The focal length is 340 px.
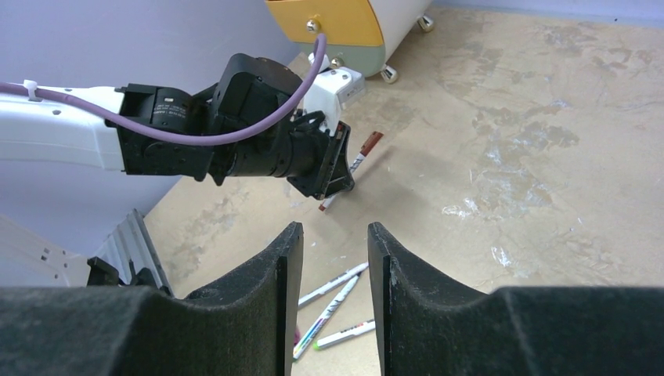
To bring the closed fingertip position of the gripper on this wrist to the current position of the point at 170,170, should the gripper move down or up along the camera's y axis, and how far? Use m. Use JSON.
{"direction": "up", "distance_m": 0.036}

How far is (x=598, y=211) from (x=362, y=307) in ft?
0.881

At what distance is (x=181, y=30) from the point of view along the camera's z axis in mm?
654

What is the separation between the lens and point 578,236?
332 mm

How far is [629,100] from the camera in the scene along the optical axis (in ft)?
1.231

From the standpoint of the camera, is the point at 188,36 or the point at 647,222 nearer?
the point at 647,222

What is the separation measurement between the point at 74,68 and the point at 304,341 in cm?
60.1

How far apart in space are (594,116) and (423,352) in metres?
0.445

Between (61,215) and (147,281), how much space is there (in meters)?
0.259

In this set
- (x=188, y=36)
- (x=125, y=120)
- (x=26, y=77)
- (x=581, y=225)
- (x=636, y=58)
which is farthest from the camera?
(x=188, y=36)

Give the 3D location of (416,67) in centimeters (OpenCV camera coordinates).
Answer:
(13.2, -21.0, 56.9)

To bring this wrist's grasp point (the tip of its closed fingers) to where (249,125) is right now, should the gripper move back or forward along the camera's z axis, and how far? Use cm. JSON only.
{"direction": "forward", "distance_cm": 16.7}

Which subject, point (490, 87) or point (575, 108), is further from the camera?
point (490, 87)

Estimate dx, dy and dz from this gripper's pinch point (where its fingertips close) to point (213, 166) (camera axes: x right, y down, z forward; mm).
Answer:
(-123, -42, 188)

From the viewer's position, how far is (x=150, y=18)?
0.614m

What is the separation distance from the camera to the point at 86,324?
0.032 meters

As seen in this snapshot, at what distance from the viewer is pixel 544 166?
382 millimetres

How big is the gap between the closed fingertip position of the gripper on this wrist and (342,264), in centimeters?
30.4

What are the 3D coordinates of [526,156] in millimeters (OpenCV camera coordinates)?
(224, -43, 398)

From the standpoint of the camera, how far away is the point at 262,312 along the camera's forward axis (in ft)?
0.232

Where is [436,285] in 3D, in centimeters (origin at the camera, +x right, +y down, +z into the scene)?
(2.3, 2.1, 7.8)

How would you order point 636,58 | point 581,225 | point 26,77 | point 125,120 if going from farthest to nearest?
point 26,77 → point 636,58 → point 581,225 → point 125,120

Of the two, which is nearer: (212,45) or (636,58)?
(636,58)

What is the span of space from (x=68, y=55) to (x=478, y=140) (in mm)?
676

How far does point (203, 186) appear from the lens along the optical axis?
0.686 meters

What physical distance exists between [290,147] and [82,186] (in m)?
0.554

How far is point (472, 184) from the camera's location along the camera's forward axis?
0.413 m
